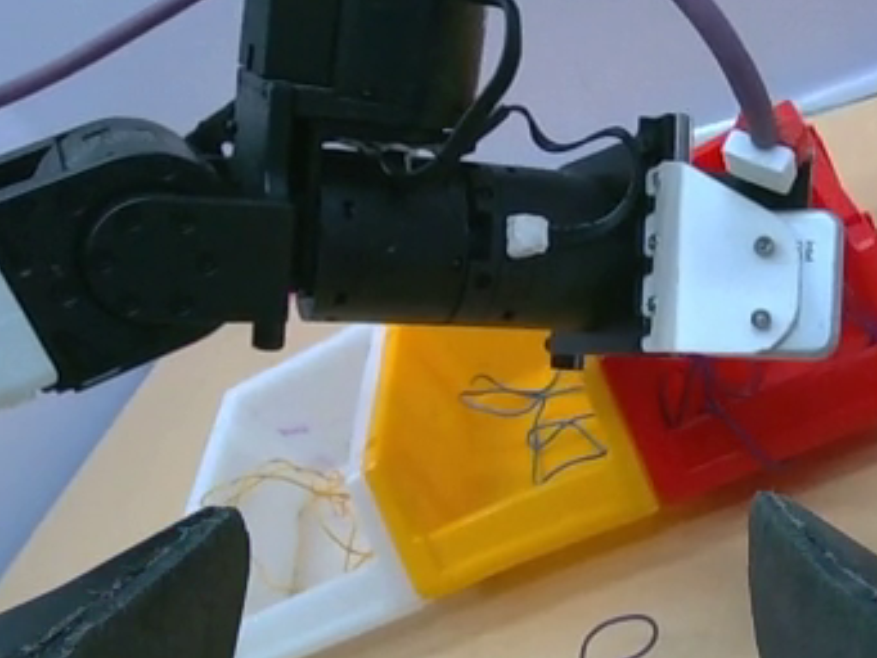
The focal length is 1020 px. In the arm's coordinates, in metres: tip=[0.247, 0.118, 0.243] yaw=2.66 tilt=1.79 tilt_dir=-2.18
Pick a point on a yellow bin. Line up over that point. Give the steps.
Yellow bin: pixel (505, 463)
Spot straight below the gripper: below the image
Gap right in the image ≈ -0.133 m
Gap up in the image ≈ 0.307 m
Image right, in the arm's axes = (cos(yaw), sin(yaw)) = (cos(2.66), sin(2.66)) = (-0.886, 0.463)
Image up, in the arm's axes = (-sin(yaw), cos(yaw)) = (-0.463, -0.886)
Move = gap right · image right + gap up · image up = -0.133 · (-0.886, 0.463) + 0.307 · (-0.463, -0.886) = (-0.024, -0.334) m
New position = tip + move = (0.247, 0.118) + (-0.024, -0.334) = (0.223, -0.216) m
Length of the move = √((-0.024)² + (-0.334)²) = 0.335 m
Already lined up (within 0.02 m)? 0.335 ≥ 0.02, so no
